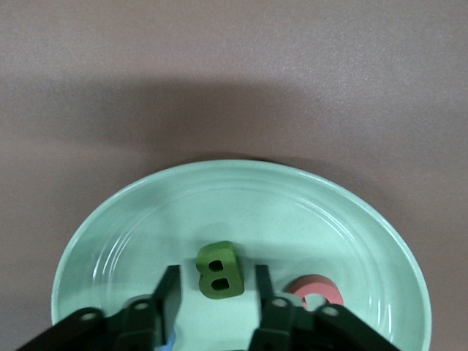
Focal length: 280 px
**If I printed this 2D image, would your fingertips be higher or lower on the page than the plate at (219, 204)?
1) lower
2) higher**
1

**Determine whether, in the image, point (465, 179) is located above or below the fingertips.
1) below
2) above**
2

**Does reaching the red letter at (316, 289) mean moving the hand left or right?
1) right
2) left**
1

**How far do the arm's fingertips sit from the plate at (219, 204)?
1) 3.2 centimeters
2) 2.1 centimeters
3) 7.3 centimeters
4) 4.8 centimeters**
4

